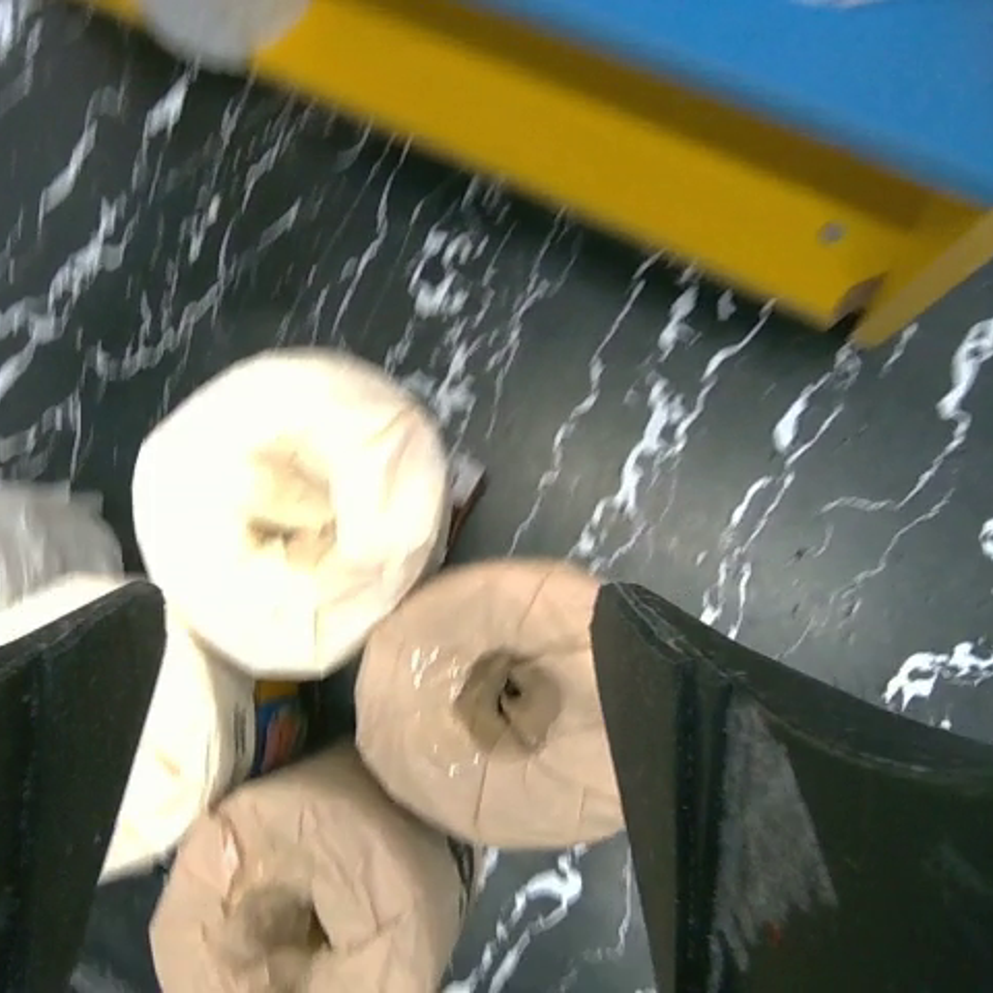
| breadth of the paper towel wrapper seen at column 292, row 507 | 103 mm. |
| the tan roll seen at column 307, row 888 camera distance | 278 mm. |
| viewer distance to the blue board | 241 mm. |
